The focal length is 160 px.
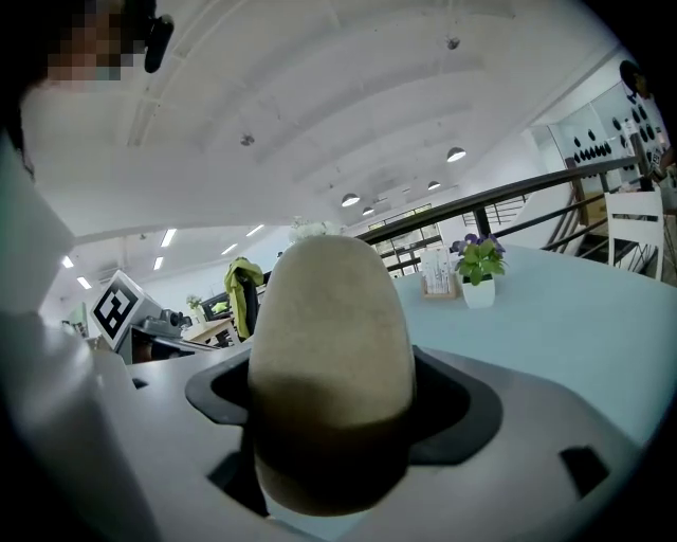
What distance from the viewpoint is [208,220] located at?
6.690ft

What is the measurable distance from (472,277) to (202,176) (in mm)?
3240

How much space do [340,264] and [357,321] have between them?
0.112 feet

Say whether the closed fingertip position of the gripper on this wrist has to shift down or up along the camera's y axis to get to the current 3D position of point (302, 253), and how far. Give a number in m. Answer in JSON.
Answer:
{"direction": "up", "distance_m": 0.062}

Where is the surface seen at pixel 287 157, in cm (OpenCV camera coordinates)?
(-114.3, -236.7, 292.6)

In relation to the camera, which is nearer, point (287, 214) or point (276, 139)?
point (276, 139)

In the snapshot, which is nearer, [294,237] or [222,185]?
[294,237]

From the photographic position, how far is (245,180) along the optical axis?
2624 millimetres

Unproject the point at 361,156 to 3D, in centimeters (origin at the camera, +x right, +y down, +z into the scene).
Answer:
(53.4, -288.5, 362.1)

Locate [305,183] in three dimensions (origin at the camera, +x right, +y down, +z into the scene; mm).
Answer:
(-950, -2255, 3942)

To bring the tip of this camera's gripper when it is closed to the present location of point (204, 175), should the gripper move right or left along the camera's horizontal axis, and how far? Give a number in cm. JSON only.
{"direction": "left", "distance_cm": 215.0}

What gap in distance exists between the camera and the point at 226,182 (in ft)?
7.487

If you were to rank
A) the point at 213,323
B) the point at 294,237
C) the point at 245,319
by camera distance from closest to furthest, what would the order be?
1. the point at 294,237
2. the point at 245,319
3. the point at 213,323

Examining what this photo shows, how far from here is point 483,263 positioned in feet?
0.800

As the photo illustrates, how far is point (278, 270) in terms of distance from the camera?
0.095 meters

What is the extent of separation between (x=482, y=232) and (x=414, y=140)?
162.92 inches

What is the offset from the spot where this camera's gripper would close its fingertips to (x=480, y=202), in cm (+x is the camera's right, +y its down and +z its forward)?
(70.4, -37.6, 50.2)

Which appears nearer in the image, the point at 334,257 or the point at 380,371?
the point at 380,371

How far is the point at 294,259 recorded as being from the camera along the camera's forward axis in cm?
9.5

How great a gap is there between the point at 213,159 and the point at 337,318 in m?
3.310

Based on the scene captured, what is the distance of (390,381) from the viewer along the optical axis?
0.072m

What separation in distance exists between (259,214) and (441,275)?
3592mm

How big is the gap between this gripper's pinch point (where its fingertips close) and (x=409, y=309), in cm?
37.1

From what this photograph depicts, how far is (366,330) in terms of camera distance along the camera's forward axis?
0.261ft

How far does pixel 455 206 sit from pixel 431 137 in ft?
13.943

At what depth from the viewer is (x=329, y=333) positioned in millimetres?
78

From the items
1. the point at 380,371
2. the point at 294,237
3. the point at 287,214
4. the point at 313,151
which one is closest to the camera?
the point at 380,371
